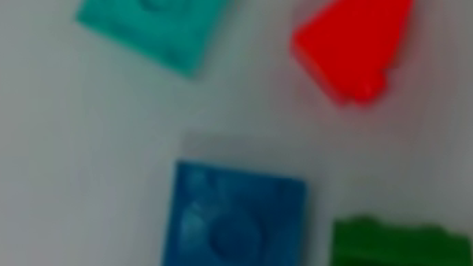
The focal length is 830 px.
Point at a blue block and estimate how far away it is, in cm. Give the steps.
Position in the image: (233, 244)
Endpoints: (168, 229), (301, 249)
Apparent span = √((301 - 168)² + (249 - 229)²) = 134 px
Physical span ≈ 3.1 cm
Depth = focal length × physical span / apparent span = 830 × 3.1 / 134 = 19.2 cm
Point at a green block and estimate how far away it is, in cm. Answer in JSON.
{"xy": [413, 265], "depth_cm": 18.5}
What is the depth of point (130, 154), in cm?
20.8
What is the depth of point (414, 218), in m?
0.201
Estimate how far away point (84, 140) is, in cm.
20.9
